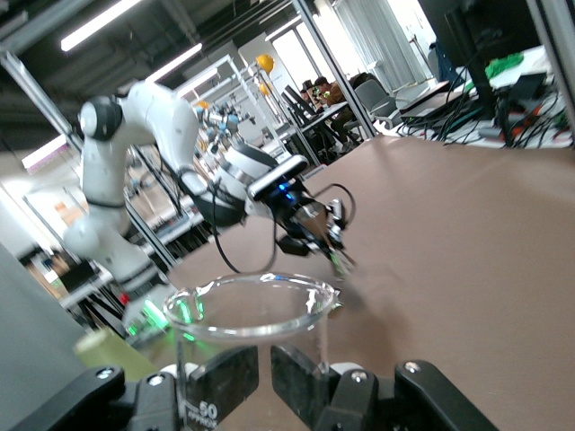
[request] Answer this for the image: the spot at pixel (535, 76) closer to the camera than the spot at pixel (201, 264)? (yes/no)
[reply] yes
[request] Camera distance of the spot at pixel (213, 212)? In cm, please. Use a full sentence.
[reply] Along the camera's viewing axis, the spot at pixel (213, 212) is 64.3 cm out.
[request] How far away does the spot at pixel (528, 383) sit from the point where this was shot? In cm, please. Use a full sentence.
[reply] The camera sees the spot at pixel (528, 383) at a depth of 34.5 cm.
